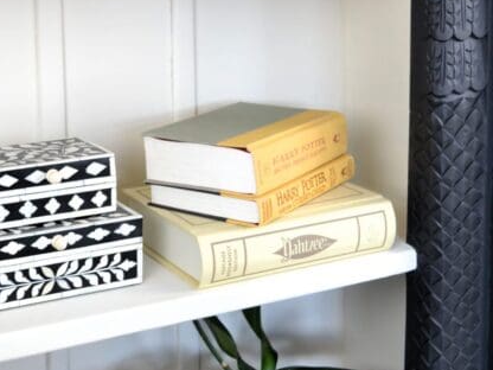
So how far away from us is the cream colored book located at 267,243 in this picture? Close to 1.6 m.
